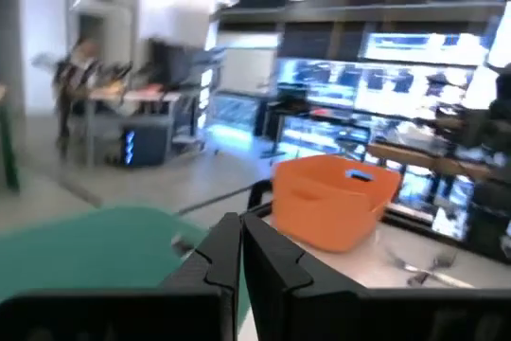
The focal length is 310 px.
Should the end effector go left or right so it's aligned with the orange bin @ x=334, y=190? It's right for the orange bin.
How deep is the orange bin relative to the fingertips, in the gripper's pointing direction? 0.360 meters or so.
